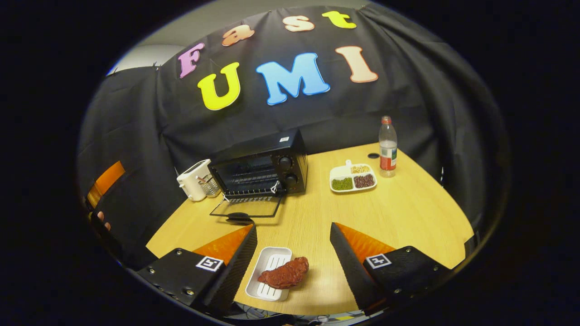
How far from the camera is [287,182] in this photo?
0.452 metres

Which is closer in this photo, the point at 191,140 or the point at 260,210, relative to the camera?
the point at 260,210

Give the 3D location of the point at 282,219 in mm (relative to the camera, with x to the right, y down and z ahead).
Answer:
(-29, 174, 393)

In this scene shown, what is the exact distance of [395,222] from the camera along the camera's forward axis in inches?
9.91

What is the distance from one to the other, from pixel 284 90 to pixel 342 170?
1.712 feet

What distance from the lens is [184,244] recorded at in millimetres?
341

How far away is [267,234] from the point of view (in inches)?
13.69

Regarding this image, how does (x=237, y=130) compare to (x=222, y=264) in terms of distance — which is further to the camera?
(x=237, y=130)

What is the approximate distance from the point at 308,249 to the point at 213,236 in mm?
313

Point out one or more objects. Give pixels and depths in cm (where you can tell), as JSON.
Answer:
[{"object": "small white ribbed tray", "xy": [264, 290]}, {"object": "divided plate", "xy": [353, 177], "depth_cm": 45.7}, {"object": "table", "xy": [408, 217], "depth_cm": 24.6}, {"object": "bottle", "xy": [388, 146], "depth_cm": 36.7}, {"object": "toaster", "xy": [194, 180], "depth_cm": 58.7}, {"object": "oven", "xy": [258, 165], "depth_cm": 66.9}]

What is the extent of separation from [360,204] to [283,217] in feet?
0.731

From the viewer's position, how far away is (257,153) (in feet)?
1.405

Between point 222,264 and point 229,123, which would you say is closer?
point 222,264

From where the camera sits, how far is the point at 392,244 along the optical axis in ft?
0.672

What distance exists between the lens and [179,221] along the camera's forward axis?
496 mm

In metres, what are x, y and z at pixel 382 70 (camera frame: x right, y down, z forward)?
(0.487, -0.586, 0.508)

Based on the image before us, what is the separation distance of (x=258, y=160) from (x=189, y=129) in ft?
2.437

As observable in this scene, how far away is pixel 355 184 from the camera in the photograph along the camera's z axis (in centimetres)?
42.6
